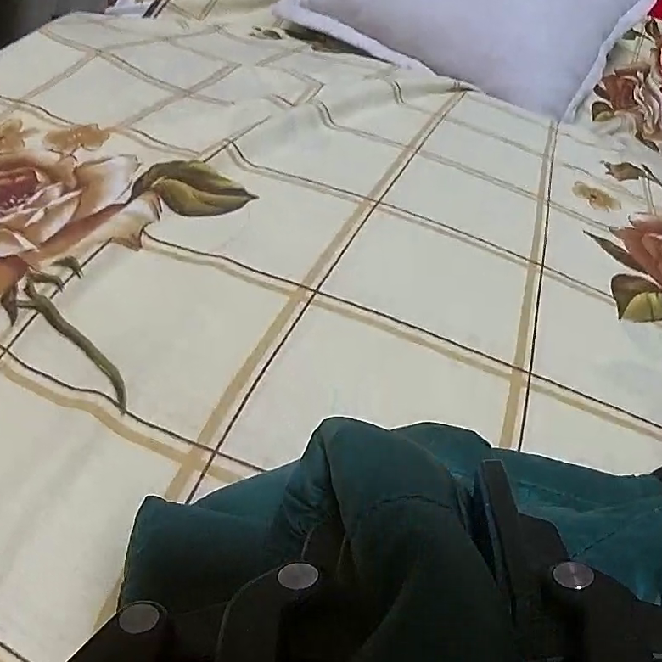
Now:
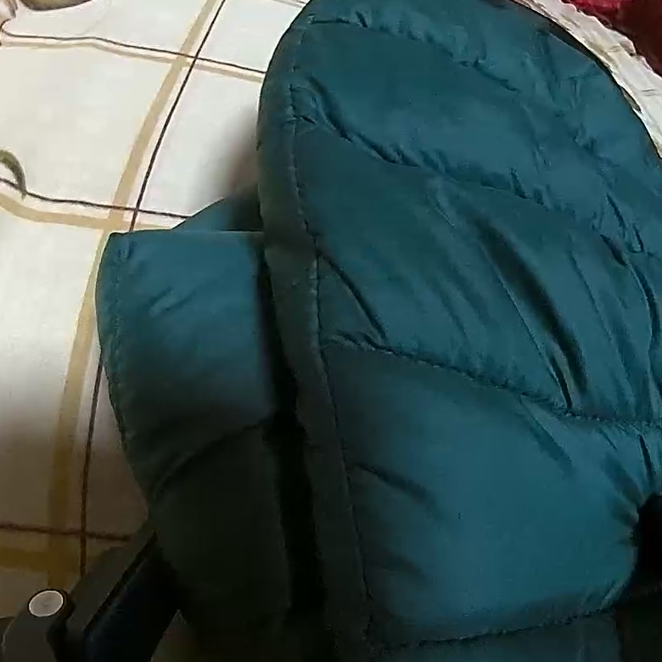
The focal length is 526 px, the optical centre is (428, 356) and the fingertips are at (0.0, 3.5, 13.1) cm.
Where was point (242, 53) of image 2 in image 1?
[364, 290]
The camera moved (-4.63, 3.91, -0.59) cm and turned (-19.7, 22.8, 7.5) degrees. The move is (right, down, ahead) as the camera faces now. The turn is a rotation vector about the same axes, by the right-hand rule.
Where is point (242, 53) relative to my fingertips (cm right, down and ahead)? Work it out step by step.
Match in image 1: (364, 290)
Lens distortion: too large to triangulate
Depth by eye ≈ 20.4 cm
Right of the camera ≈ -8.6 cm
Down from the camera ≈ -14.1 cm
Offset = (right, down, depth) - fingertips = (-8.6, -14.1, 20.4) - (0.0, 3.5, 13.1) = (-8.6, -17.6, 7.3) cm
Between the fingers? no
